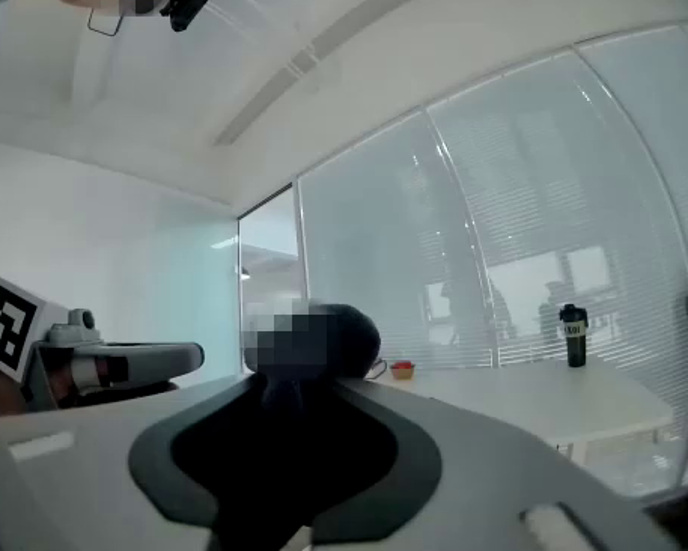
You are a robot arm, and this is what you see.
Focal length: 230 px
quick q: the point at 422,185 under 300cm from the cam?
Yes.
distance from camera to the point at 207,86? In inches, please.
Looks like 60.1in.
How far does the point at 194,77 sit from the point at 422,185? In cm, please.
224.7cm or so.
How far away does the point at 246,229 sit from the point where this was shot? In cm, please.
The camera is 230.4cm from the point at 246,229.
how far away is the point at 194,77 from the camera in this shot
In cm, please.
It's 139.7cm away.
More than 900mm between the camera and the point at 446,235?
Yes.
